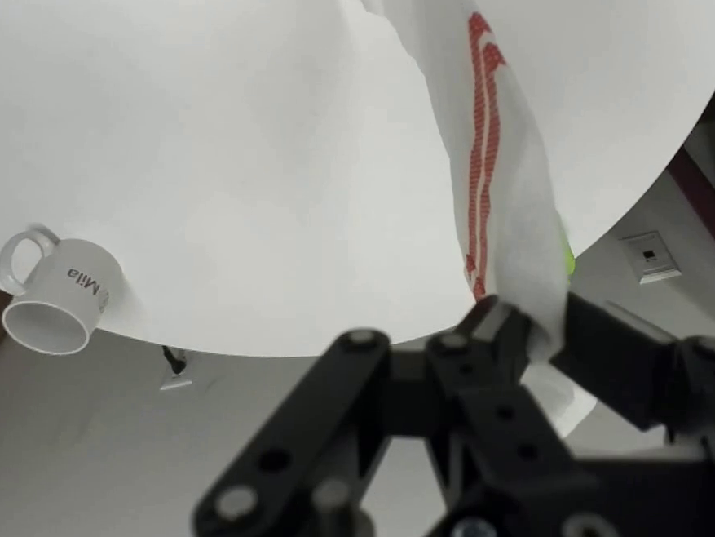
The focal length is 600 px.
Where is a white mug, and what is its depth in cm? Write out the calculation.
Position in the image: (69, 288)
Edges: (41, 351), (67, 239)
Apparent size = √((67 - 41)² + (351 - 239)²) = 115 px
True size ≈ 12.1 cm
Distance = focal length × true size / apparent size = 600 × 12.1 / 115 = 63.1 cm
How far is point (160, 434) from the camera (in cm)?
116.6
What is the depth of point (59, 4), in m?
0.496
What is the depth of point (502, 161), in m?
0.158
